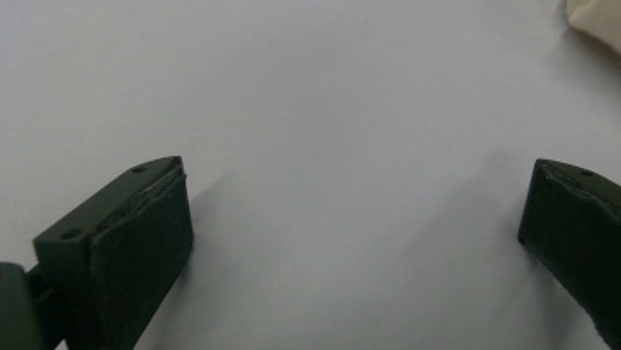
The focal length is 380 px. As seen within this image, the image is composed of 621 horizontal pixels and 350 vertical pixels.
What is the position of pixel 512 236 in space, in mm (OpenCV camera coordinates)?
(52, 16, 93)

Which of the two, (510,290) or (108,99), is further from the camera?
(108,99)

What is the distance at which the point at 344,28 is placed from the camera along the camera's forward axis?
0.430 ft

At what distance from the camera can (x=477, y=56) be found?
113mm

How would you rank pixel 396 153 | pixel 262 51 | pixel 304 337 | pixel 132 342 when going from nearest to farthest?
pixel 132 342, pixel 304 337, pixel 396 153, pixel 262 51

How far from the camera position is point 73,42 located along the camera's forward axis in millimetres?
130

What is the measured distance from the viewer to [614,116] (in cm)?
11.3

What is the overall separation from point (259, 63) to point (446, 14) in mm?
70

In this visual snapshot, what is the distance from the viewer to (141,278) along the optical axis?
0.070 m

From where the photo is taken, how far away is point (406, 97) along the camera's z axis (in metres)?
0.117

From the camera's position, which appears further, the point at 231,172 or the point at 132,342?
the point at 231,172

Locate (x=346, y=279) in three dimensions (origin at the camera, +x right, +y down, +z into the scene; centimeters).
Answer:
(0.9, 2.6, 9.2)

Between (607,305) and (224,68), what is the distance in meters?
0.116

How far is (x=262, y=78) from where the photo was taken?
0.399 feet

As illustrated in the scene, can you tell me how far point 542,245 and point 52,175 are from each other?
126 millimetres

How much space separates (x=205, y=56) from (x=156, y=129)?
0.100 feet

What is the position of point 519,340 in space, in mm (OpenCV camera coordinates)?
(49, 39, 84)

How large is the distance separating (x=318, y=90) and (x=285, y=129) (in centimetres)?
1.7

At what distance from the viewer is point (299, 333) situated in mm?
87

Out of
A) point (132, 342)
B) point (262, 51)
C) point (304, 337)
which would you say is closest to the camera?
point (132, 342)

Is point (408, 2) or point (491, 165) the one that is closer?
point (491, 165)

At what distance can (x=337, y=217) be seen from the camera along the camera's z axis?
98 millimetres
